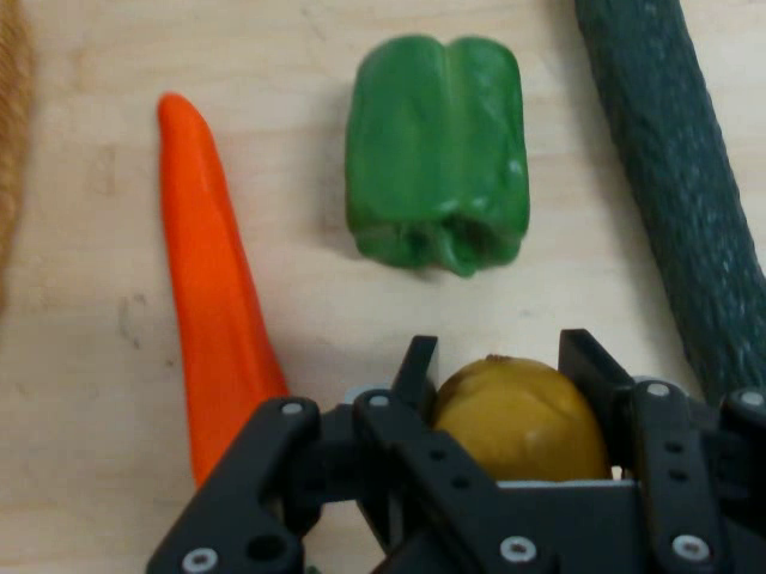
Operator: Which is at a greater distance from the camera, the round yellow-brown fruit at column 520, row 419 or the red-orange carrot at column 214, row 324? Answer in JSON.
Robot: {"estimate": "red-orange carrot"}
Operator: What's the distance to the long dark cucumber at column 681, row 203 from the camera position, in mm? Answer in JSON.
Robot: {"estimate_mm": 270}
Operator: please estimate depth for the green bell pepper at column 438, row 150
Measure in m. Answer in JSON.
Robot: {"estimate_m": 0.246}
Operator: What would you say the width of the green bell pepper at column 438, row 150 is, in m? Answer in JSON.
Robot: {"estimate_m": 0.064}
